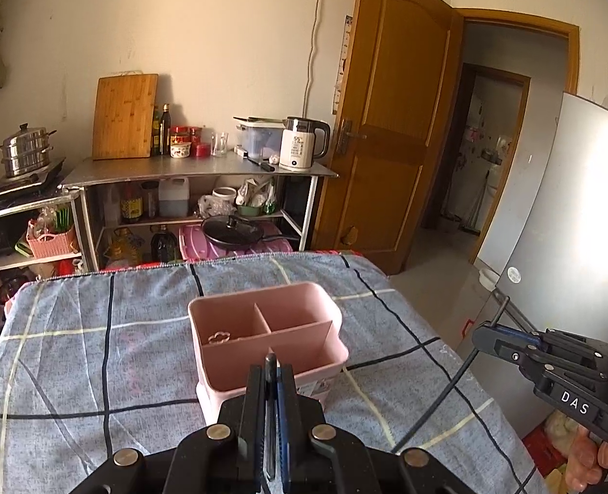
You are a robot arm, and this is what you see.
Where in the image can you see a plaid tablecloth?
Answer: (82, 369)
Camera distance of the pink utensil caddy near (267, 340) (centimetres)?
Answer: The depth is 28.0 centimeters.
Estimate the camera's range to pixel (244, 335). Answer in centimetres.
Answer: Around 31.4 centimeters.
